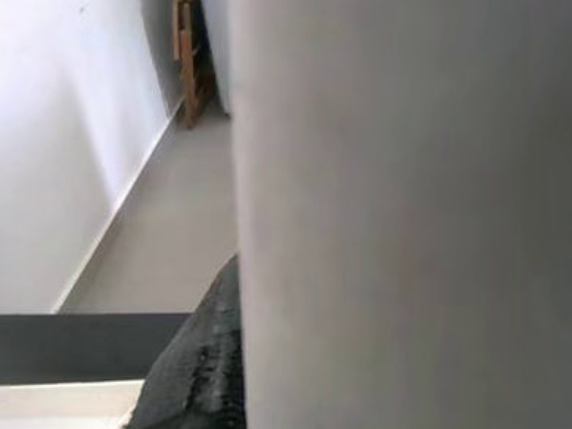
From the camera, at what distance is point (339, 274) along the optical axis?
62 millimetres

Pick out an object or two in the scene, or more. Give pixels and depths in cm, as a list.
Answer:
- leg [503, 202]: 5.6 cm

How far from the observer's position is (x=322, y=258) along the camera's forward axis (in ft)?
0.207

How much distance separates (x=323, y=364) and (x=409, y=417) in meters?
0.010

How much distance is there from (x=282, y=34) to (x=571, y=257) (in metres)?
0.036

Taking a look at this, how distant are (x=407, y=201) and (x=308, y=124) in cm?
1.3

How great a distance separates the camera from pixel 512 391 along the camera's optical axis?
0.190ft

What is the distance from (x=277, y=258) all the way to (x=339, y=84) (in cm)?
2.1

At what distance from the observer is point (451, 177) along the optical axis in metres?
0.057

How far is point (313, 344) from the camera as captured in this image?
6.5cm

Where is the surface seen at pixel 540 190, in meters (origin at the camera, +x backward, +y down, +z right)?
(-0.054, -0.002, 0.024)

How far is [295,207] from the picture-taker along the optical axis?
6.4 cm

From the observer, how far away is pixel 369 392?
0.205 feet

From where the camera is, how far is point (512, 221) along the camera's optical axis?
0.056m

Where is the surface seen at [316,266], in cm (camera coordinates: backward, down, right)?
(-6.4, 0.5, 0.3)
